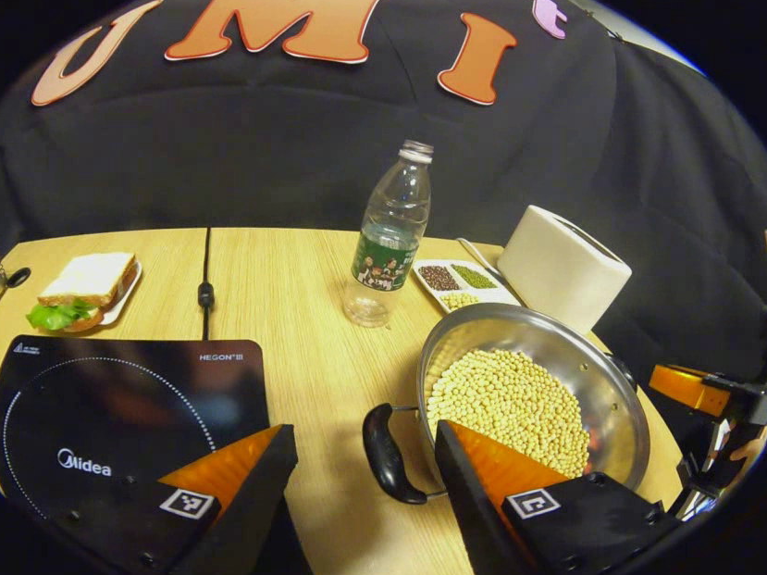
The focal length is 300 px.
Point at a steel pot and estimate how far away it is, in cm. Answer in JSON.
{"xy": [605, 386], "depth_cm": 25.4}
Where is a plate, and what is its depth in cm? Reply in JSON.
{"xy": [129, 289], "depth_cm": 28.6}
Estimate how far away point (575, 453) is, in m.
0.218
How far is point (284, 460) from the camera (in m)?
0.118
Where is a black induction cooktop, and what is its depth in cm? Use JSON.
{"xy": [119, 400], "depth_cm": 15.2}
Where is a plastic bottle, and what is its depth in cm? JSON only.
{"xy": [389, 243], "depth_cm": 28.5}
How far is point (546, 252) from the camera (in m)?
0.402
